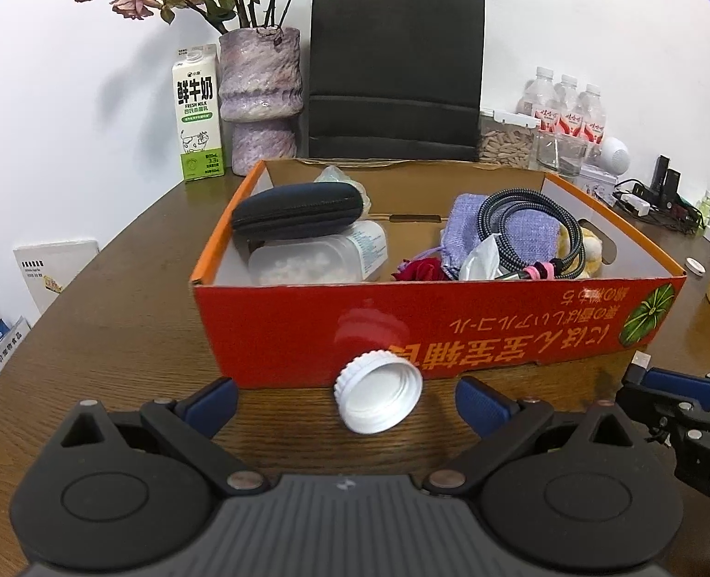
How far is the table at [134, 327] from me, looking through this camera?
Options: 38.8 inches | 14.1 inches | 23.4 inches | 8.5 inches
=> 8.5 inches
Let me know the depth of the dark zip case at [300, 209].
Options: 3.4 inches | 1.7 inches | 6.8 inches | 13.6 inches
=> 6.8 inches
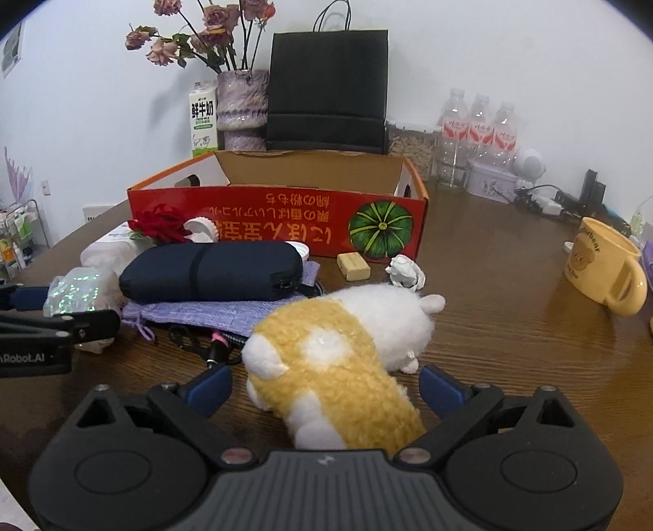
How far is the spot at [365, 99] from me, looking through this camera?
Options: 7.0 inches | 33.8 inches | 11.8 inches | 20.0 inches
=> 20.0 inches
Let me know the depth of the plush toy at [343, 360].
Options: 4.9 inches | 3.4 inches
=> 4.9 inches
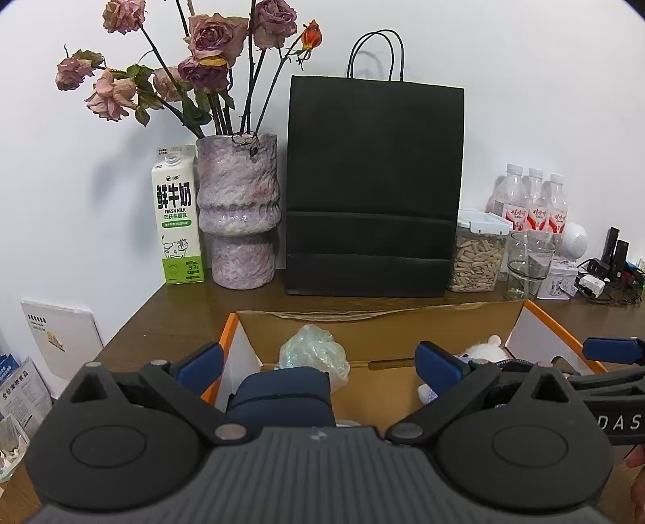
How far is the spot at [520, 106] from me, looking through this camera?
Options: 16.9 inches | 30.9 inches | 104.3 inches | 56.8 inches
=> 16.9 inches
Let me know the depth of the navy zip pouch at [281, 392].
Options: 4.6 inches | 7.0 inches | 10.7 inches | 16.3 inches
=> 7.0 inches
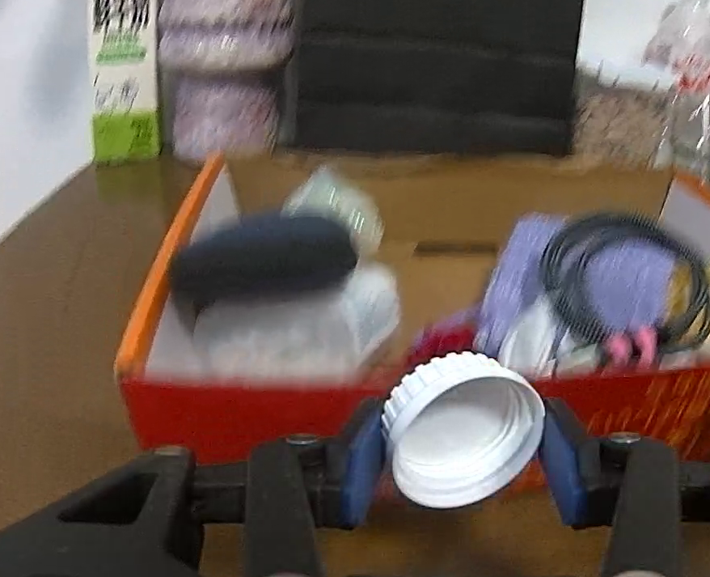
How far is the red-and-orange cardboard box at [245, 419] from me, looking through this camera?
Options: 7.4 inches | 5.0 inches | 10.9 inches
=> 7.4 inches
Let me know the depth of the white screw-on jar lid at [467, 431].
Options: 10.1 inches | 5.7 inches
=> 5.7 inches
